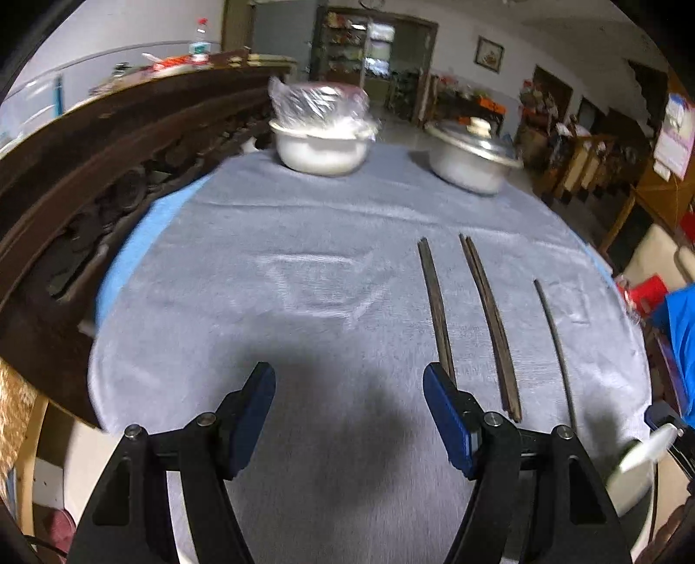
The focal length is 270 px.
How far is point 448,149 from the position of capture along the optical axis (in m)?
0.416

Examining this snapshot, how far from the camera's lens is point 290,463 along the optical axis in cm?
14.4

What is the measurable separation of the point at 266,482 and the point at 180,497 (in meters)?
0.064

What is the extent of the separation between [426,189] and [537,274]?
0.769ft

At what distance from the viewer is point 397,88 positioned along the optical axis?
3529 mm

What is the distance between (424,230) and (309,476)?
12.02 inches

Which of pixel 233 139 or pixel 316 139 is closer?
pixel 316 139

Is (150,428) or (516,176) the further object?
(516,176)

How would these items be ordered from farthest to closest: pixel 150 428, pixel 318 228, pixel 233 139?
pixel 233 139 → pixel 318 228 → pixel 150 428

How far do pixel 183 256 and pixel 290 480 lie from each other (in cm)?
24.1

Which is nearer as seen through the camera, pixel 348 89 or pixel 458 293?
pixel 458 293

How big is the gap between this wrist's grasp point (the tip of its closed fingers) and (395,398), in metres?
0.074

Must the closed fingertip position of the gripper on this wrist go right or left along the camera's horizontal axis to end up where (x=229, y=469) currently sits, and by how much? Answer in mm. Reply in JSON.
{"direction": "left", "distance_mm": 33}

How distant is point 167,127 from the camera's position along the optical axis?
0.871 feet

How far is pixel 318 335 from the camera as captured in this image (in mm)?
211

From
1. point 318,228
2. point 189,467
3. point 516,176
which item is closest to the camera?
point 189,467

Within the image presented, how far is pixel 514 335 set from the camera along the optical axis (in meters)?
0.234

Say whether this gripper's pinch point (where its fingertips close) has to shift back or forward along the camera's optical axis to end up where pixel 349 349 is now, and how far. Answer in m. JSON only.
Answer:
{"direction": "forward", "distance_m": 0.076}

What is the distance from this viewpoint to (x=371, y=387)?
0.187 metres

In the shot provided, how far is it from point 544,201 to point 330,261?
10.642 feet

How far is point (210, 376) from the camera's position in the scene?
0.570ft

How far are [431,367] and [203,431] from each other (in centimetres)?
9.0

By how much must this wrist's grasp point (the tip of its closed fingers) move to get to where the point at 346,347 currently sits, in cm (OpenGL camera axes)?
(0.0, -0.4, -7.6)

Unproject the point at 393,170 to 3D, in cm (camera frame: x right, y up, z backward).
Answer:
(8.9, 24.4, -46.5)

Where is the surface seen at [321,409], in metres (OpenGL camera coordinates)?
(-0.018, -0.077, -0.172)

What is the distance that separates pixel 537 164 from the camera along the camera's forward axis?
318.4 cm

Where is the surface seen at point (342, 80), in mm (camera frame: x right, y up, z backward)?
(-79, 3478, -3227)
